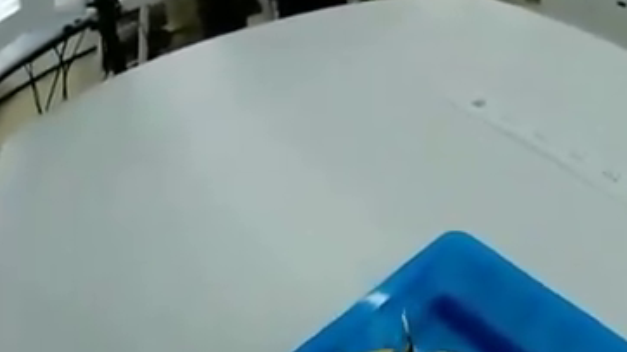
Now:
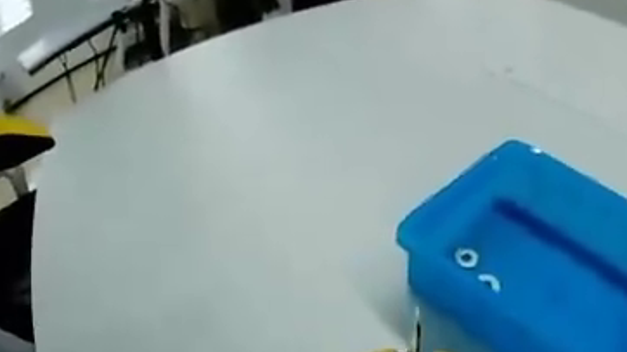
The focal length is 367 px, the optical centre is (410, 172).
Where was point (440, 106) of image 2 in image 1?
[390, 154]
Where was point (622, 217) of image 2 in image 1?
[592, 340]
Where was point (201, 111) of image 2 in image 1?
[133, 149]
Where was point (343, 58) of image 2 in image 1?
[292, 85]
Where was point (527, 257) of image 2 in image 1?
out of view
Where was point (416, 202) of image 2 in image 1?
[338, 291]
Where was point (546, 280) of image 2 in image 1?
out of view
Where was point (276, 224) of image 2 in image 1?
[181, 307]
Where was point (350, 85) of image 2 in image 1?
[291, 122]
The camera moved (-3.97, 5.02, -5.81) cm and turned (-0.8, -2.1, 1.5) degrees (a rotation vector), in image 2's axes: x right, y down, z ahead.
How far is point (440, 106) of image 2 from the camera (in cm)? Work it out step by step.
Same point in image 1: (390, 154)
Lens distortion: small
With the camera's turn undone = (390, 154) rotated by (0.8, 2.1, -1.5) degrees = (403, 149)
Parallax in y = 149 - 106 = 43 px
Pixels from centre = 149 - 172 = -23 px
Depth = (focal length * move down - pixels from centre * move ahead) / parallax = (367 * 5.02 - (-23) * (-5.81)) / 43 = (1842.34 - 133.63) / 43 = 1708.71 / 43 = 39.7 cm
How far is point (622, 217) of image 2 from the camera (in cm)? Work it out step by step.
Same point in image 1: (592, 340)
Lens distortion: too large to triangulate
Estimated depth ≈ 21.0 cm
